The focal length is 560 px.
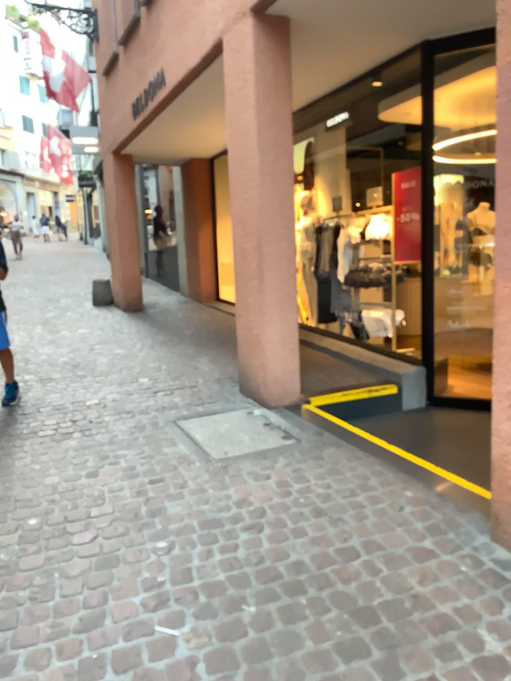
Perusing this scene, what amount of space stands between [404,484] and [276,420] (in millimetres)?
1194

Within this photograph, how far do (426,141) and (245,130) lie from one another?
1.49 metres

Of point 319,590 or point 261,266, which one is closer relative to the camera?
point 319,590

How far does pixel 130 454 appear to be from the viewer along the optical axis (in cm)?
317

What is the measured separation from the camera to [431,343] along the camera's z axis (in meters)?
4.46

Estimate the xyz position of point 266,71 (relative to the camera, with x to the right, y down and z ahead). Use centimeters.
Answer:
(8, -174, 371)

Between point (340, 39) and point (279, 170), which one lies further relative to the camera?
point (340, 39)

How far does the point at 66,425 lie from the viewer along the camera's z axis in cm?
365

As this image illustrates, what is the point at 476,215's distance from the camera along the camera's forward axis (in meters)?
4.23

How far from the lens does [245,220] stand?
3832 millimetres

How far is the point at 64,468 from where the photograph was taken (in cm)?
301

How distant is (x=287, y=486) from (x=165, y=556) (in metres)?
0.76

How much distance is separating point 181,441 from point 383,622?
183 centimetres

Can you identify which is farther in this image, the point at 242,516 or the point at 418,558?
the point at 242,516

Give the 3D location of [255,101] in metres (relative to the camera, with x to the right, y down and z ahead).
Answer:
(0.01, -1.55, 3.72)

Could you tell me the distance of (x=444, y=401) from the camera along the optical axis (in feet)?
15.0

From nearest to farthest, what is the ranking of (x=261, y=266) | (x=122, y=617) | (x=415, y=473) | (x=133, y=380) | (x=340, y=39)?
(x=122, y=617) < (x=415, y=473) < (x=261, y=266) < (x=340, y=39) < (x=133, y=380)

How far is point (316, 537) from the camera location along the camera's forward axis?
2.26 meters

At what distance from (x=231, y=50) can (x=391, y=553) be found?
3.44 meters

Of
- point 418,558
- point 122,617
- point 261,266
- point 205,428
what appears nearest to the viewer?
point 122,617

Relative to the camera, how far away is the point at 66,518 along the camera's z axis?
2.48m

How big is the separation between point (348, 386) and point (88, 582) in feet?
9.57

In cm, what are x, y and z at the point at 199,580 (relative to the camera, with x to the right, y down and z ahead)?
(-20, 89, 202)
